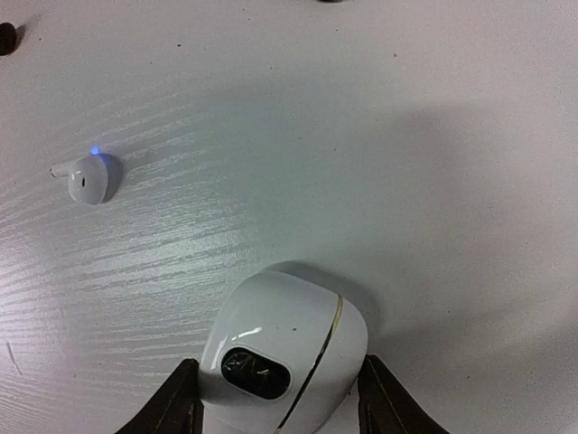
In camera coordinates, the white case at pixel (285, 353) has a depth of 7.7cm.
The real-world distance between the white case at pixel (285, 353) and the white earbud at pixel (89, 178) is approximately 8.5cm.
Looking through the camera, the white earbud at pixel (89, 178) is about 9.3cm away.
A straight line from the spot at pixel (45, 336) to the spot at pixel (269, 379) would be 10.9cm long.
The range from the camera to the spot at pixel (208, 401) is 8.1cm.
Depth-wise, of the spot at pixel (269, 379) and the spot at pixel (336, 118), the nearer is the spot at pixel (269, 379).
